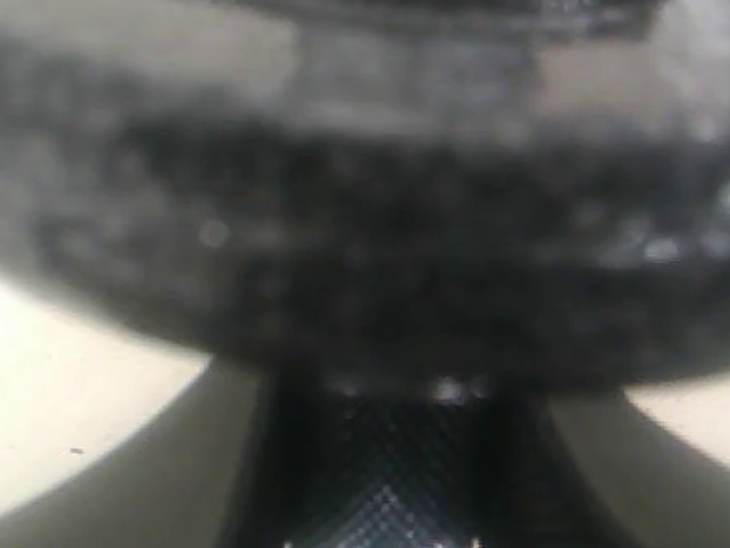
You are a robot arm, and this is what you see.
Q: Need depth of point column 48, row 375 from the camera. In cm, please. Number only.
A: 24.1
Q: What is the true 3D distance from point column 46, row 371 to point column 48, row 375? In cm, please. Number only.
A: 0.1
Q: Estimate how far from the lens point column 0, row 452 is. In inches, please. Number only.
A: 9.4
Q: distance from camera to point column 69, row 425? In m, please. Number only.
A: 0.238
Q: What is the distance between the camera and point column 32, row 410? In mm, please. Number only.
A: 240
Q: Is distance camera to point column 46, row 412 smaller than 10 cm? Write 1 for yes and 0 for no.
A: 0
